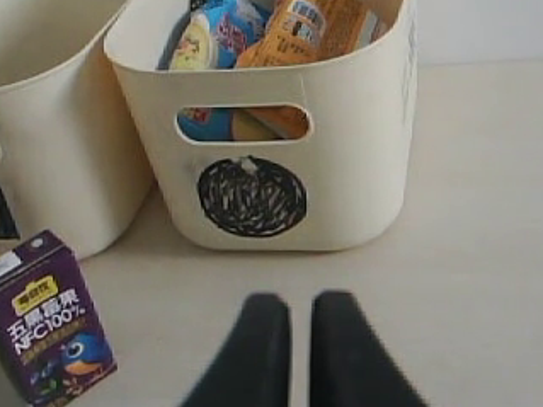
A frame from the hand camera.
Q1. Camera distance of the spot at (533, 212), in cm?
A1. About 52.9 cm.

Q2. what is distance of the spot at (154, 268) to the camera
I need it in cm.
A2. Somewhere near 55.2 cm.

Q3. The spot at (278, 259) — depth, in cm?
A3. Looks like 53.7 cm.

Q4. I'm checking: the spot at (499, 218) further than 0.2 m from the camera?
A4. Yes.

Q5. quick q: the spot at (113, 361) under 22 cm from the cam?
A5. No.

